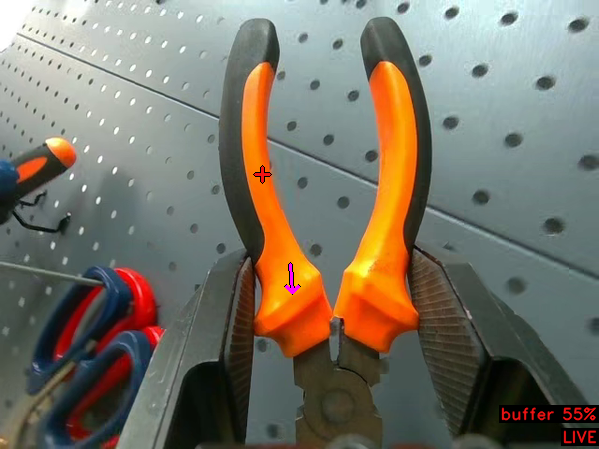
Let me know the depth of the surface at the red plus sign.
8.6 cm

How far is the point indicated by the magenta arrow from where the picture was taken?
8.6 cm

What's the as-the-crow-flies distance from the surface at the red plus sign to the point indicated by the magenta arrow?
2.8 cm

